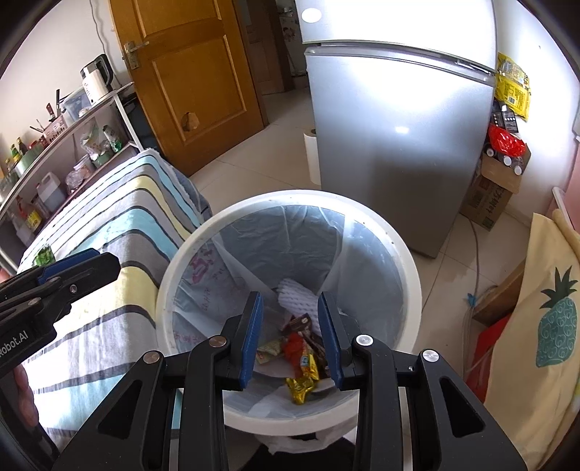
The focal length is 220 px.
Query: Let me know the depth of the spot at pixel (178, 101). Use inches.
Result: about 38.7 inches
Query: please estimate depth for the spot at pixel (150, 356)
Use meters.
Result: about 0.063 meters
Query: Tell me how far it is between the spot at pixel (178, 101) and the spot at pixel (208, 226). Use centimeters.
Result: about 122.2 centimeters
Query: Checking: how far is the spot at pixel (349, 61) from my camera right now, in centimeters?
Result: about 37.6 centimeters
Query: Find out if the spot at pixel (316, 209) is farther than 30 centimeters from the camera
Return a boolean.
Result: false
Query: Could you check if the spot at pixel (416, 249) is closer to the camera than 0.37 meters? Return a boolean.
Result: false
